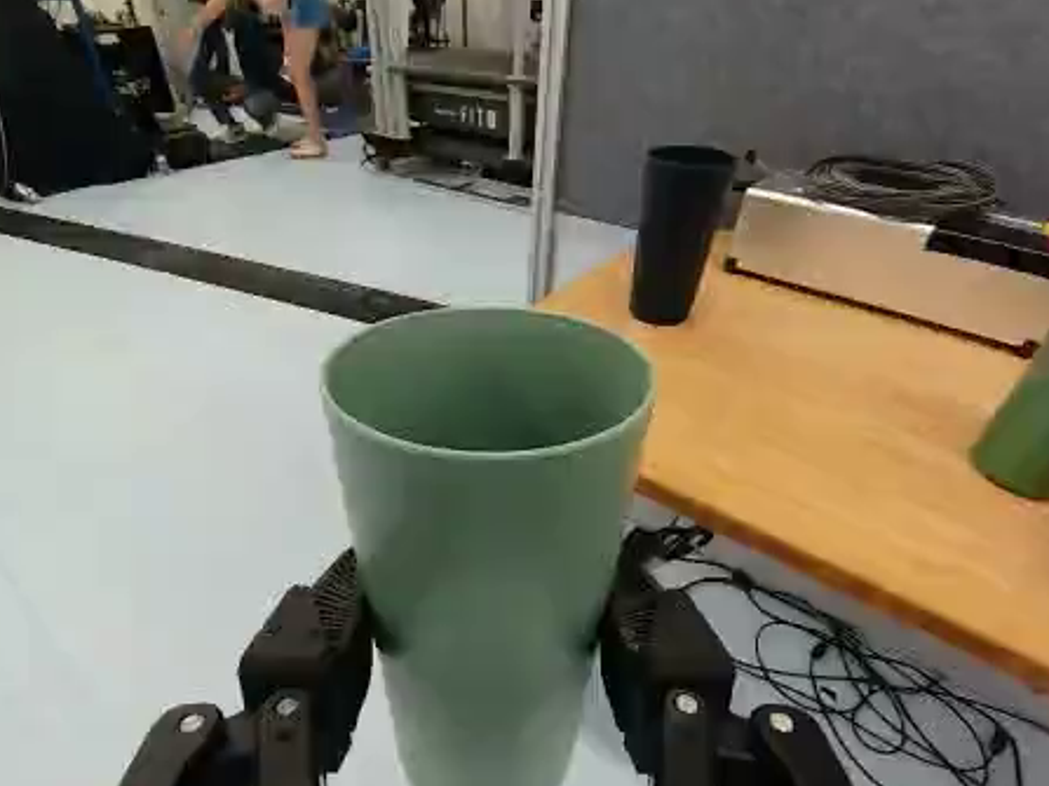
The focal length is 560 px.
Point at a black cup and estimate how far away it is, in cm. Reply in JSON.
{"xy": [677, 238], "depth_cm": 56.3}
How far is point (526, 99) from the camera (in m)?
3.04
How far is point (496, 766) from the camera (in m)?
0.17
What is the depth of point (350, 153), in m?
4.09
